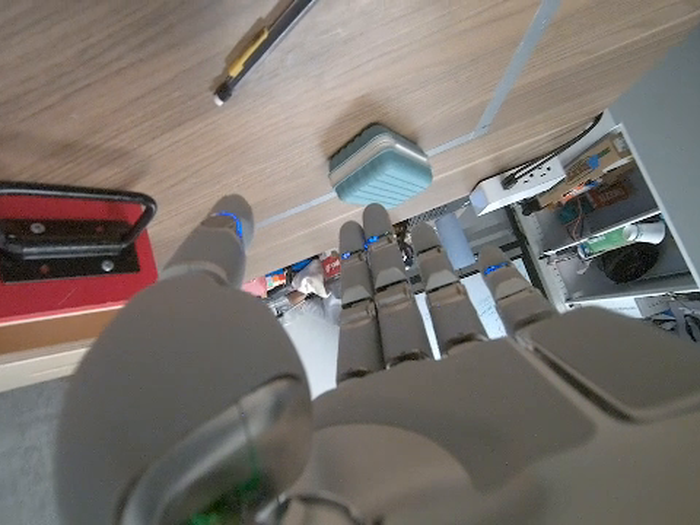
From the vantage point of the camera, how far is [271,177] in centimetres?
34.3

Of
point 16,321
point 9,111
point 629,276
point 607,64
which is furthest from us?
point 629,276

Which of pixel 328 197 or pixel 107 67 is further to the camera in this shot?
pixel 328 197

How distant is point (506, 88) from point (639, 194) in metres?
1.93

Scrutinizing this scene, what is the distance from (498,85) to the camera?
345 mm

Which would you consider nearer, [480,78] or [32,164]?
[32,164]

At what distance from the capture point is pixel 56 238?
21.5 cm

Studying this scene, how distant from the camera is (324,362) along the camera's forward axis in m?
2.17

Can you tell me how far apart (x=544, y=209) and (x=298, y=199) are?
2208 millimetres

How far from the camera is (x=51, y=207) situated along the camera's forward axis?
22.6cm

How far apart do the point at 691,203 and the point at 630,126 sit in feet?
1.08

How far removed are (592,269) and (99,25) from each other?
2.47 m

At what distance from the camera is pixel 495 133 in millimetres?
451

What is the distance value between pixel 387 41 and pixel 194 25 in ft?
0.42

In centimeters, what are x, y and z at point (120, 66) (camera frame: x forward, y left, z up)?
(17.4, 13.0, 10.1)

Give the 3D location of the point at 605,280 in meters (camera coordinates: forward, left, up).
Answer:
(2.048, -1.470, -0.104)

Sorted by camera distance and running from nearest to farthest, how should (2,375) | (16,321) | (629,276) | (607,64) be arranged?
(16,321) < (2,375) < (607,64) < (629,276)

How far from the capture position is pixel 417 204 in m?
0.62

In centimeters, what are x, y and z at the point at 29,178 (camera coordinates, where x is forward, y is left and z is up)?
(21.6, 23.5, 5.7)

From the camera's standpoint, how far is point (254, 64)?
20.0 cm

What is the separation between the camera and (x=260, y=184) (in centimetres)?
34.8

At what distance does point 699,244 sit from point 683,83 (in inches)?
21.42

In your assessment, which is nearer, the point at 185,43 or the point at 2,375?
the point at 185,43
